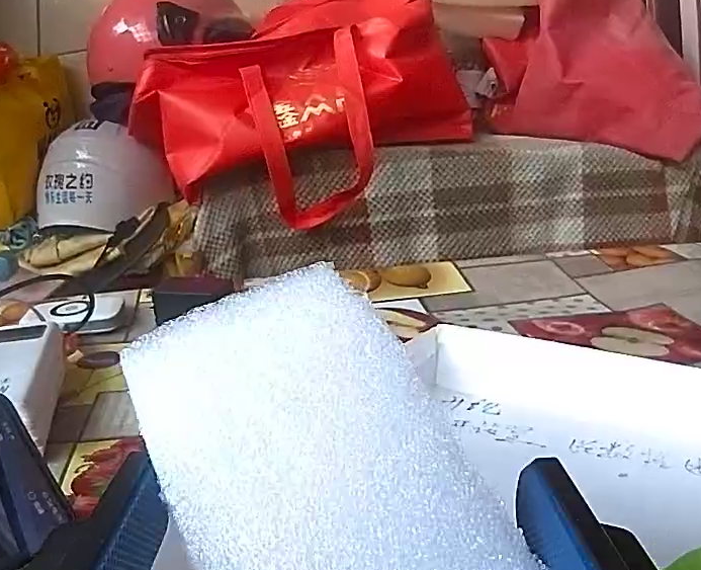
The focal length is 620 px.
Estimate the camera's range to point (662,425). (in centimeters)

31.4 cm.

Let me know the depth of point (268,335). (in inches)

4.6 in.

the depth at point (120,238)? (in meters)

0.792 m.

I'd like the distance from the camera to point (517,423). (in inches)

13.4 in.

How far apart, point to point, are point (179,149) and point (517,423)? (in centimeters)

54.0 cm.

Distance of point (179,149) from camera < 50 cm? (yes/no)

No.

